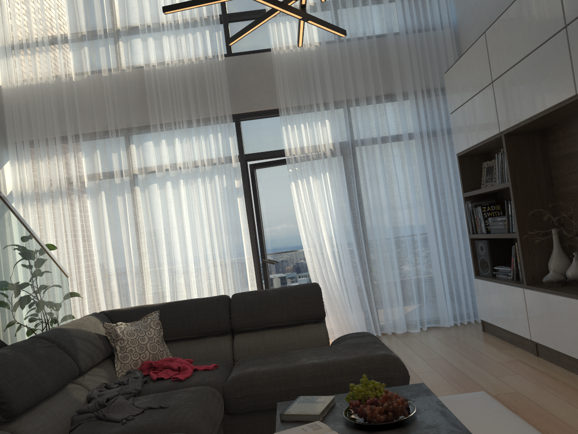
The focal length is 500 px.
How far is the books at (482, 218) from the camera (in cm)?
458.4
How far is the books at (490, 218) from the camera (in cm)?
441.2
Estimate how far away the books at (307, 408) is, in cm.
218.9
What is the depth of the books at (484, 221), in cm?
447.6
